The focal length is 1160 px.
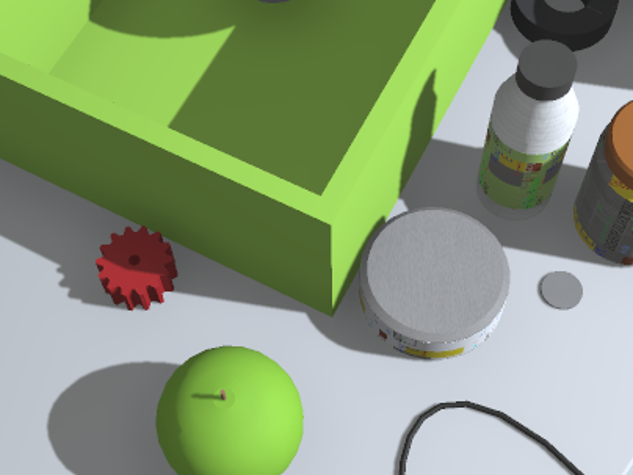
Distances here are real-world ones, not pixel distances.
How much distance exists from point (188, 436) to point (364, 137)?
0.178m

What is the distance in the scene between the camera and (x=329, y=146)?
73.4 cm

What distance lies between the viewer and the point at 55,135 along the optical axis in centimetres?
65.8

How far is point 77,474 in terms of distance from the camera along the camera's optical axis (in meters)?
0.646

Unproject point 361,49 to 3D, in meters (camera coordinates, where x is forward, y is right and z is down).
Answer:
(0.767, 0.030, -0.125)

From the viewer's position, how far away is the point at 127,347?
679 millimetres

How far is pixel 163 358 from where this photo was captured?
0.676 m

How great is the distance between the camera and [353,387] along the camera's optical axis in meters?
0.666

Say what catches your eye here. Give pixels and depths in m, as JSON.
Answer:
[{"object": "coin", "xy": [561, 290], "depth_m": 0.689}, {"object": "can", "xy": [433, 282], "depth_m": 0.656}, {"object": "gear", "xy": [137, 268], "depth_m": 0.676}]

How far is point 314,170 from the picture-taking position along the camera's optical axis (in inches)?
28.62

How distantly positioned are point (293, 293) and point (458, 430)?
12.3 centimetres

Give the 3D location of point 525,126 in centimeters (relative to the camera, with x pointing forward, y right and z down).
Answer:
(62.4, 11.2, -6.0)

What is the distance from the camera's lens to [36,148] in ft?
2.263
